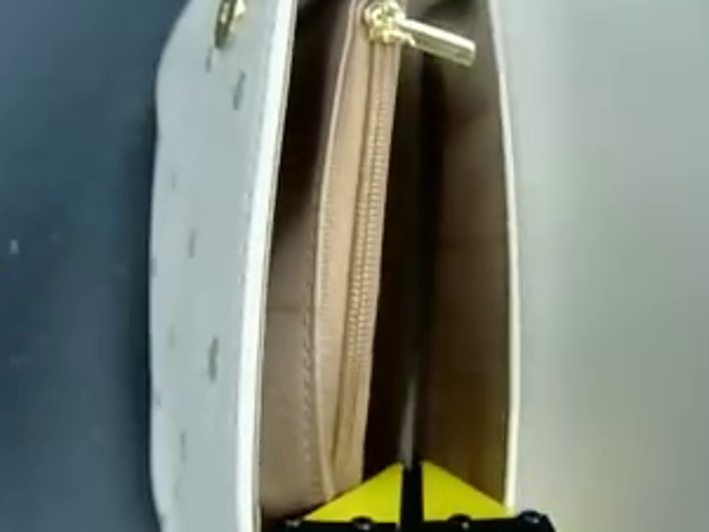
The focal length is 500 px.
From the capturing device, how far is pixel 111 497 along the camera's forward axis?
0.505 feet

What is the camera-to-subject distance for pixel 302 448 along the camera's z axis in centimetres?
9.1

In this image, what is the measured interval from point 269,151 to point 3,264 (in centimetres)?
12.3

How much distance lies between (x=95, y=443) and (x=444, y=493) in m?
0.130

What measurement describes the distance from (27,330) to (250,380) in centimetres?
11.6

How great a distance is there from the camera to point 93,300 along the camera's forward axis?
16.2 centimetres

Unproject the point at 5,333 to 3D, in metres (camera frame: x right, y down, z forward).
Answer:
(-0.121, 0.022, 0.140)

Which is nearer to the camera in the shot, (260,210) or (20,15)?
(260,210)

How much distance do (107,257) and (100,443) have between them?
0.219ft

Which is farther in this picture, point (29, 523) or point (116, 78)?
point (116, 78)

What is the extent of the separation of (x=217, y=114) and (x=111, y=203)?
9.1cm

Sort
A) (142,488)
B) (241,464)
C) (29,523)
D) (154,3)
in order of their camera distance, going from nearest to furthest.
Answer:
(241,464)
(29,523)
(142,488)
(154,3)

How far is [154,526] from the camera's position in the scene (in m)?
0.161

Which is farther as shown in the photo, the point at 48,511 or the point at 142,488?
the point at 142,488

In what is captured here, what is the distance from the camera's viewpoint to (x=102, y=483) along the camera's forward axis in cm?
15.3

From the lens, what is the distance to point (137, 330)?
6.72 inches

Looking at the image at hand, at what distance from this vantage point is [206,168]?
104mm

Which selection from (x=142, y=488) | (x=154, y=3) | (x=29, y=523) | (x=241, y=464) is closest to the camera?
(x=241, y=464)

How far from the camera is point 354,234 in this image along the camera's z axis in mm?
93

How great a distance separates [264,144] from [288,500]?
67 millimetres

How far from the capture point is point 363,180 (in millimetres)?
92

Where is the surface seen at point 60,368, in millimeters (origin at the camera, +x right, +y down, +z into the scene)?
(-104, 34, 151)

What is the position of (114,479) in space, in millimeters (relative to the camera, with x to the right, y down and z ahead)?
(-90, 76, 156)
